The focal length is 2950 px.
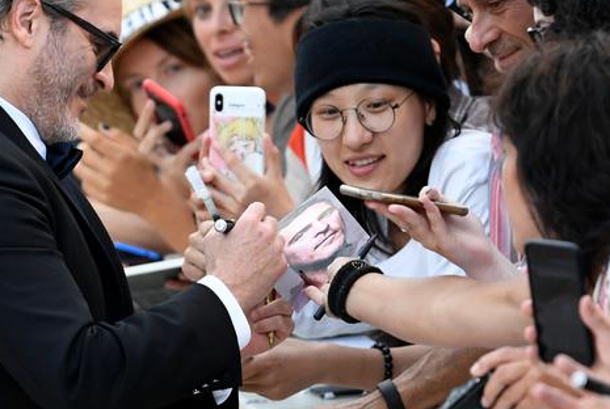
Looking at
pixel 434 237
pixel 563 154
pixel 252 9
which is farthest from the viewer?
pixel 252 9

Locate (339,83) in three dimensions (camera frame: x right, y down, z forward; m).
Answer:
(0.08, -0.28, 6.85)

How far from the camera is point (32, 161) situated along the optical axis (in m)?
5.45

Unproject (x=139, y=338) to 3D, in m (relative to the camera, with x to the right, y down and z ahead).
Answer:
(-0.29, 0.24, 5.23)

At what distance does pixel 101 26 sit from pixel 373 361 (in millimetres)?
1273

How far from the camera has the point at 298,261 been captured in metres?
6.01

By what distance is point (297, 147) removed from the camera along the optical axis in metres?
8.55

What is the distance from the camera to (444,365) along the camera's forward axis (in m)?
6.30

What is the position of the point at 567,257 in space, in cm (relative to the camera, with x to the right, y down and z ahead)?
(35, 7, 394)

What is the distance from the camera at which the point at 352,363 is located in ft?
21.9

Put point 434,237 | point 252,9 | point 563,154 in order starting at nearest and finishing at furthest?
point 563,154 → point 434,237 → point 252,9

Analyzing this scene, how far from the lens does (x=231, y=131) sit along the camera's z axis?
24.4 feet

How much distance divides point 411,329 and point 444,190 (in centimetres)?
140

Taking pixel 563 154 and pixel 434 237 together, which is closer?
pixel 563 154

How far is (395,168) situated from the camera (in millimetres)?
6899

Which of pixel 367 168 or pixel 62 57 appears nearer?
pixel 62 57

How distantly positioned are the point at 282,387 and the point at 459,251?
4.41 ft

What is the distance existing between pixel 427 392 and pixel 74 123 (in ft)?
3.30

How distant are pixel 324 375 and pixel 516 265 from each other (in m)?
0.80

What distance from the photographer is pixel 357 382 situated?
672cm

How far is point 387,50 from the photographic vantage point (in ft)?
22.4

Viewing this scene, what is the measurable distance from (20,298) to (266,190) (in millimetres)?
2331

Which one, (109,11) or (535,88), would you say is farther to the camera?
(109,11)
